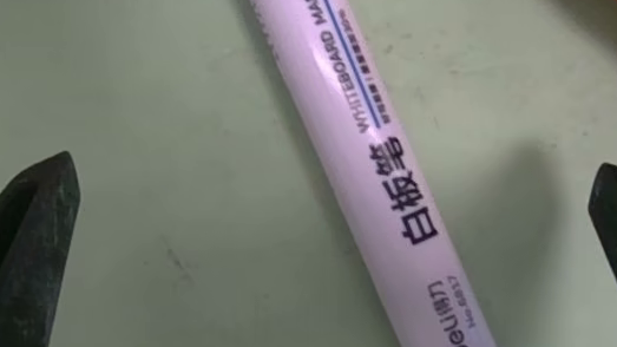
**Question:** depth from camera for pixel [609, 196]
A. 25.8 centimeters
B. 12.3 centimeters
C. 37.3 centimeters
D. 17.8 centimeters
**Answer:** B. 12.3 centimeters

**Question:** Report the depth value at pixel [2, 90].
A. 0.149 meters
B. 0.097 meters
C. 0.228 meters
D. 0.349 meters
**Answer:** A. 0.149 meters

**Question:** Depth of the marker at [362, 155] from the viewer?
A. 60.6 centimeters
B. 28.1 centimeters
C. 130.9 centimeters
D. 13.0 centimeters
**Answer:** D. 13.0 centimeters

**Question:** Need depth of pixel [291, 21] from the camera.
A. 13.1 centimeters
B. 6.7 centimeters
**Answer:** A. 13.1 centimeters

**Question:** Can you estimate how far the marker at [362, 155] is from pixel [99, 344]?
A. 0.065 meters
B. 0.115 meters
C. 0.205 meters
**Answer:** A. 0.065 meters

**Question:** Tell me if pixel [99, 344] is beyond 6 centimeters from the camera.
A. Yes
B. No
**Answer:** A. Yes

